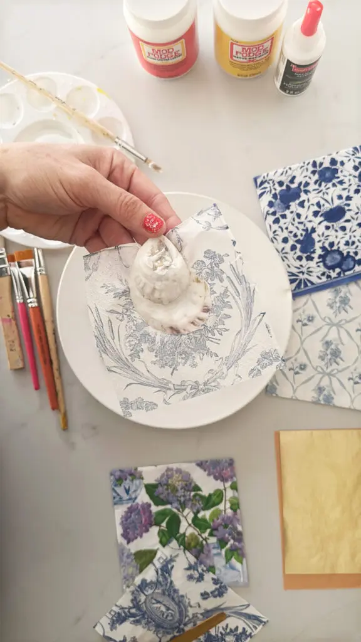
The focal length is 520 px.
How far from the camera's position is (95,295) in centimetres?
60

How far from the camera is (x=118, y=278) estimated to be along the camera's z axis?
60 cm

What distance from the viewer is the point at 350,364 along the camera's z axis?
0.72m

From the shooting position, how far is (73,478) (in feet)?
2.36

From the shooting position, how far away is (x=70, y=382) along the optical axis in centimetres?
74

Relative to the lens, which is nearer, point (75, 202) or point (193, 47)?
point (75, 202)

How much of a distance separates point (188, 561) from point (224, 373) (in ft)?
0.91

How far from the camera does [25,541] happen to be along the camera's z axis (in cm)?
71

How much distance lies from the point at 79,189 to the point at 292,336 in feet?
1.14

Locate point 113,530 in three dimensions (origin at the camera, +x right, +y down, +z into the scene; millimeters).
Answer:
(-92, 286, 706)

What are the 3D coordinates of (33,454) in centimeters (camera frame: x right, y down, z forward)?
(-21, 19, 73)

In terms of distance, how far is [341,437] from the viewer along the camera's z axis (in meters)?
0.71

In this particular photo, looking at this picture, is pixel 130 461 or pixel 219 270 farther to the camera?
pixel 130 461

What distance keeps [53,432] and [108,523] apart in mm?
146

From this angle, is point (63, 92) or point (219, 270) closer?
point (219, 270)

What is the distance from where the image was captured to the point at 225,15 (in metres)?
0.65

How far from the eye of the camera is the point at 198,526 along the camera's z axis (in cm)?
70

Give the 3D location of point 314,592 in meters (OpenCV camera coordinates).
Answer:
(0.18, 0.36, 0.69)

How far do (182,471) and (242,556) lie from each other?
136 mm

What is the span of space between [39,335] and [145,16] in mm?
432

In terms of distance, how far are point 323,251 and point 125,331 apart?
0.31 meters
